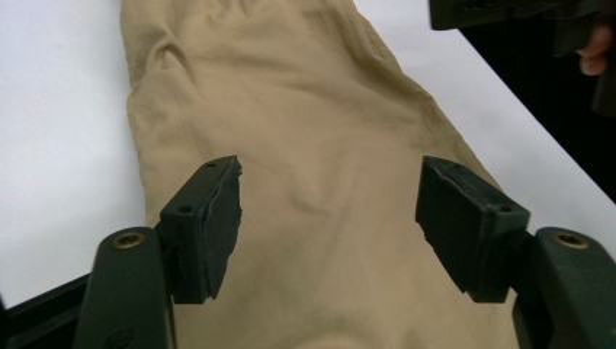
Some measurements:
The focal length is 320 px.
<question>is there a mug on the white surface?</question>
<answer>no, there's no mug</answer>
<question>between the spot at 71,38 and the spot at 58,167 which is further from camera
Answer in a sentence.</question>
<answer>As for the spot at 71,38 and the spot at 58,167, the farther away is the spot at 71,38.</answer>
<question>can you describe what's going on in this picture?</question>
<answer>a piece of tan fabric, maybe a garment, is lying on a white surface with some wrinkles near the top. two dark gripper jaws are open over it in the foreground. at the top right there's another dark device with a bit of someone's fingers showing.</answer>
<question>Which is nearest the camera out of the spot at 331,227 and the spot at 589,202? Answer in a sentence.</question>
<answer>Out of the spot at 331,227 and the spot at 589,202, closest to the camera is the spot at 331,227.</answer>
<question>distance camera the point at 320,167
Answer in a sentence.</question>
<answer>The camera is separated from the point at 320,167 by 0.224m.</answer>
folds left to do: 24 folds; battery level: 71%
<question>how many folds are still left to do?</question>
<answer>there are 24 folds left to do.</answer>
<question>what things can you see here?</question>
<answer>tan cloth, a white surface, two dark gripper jaws, and part of another dark device with some fingers beside it.</answer>
